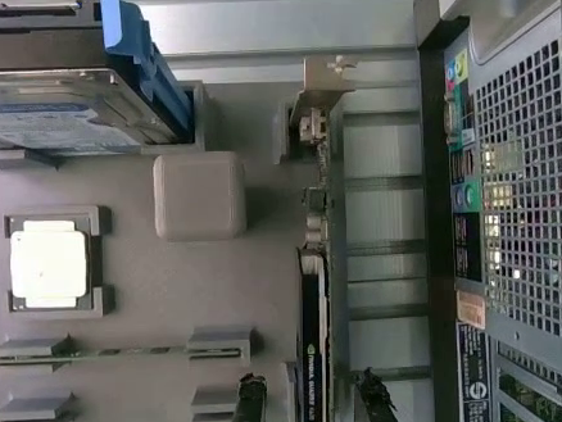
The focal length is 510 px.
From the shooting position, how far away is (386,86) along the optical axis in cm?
31.4

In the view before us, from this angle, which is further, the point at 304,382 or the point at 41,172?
the point at 41,172

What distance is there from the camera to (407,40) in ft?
1.03

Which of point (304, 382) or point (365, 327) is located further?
point (365, 327)

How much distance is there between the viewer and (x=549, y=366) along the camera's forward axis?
197 millimetres

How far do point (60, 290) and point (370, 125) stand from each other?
0.677 feet

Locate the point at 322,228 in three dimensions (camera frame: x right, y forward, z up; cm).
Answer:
(1.9, 23.1, -0.8)

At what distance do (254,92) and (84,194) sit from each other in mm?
118

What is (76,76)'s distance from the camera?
0.16 m

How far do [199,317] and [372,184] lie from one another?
133 millimetres

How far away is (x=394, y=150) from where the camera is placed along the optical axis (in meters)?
0.31

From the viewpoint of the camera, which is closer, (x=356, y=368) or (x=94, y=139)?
(x=94, y=139)

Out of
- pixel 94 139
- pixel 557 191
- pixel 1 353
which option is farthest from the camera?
pixel 1 353

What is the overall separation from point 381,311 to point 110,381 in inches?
6.70

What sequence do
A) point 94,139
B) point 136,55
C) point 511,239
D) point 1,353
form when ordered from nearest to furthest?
point 136,55
point 511,239
point 94,139
point 1,353

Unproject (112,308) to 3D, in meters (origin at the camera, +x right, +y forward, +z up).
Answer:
(-0.101, 0.301, -0.059)

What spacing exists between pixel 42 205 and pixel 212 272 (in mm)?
107

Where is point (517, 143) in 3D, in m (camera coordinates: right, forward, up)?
(0.102, 0.218, 0.029)

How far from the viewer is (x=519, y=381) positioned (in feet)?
0.83

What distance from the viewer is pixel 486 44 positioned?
24.8 centimetres

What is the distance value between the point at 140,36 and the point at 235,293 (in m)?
0.18

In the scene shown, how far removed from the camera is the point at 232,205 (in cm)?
16.4

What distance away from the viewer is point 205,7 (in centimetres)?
31.4
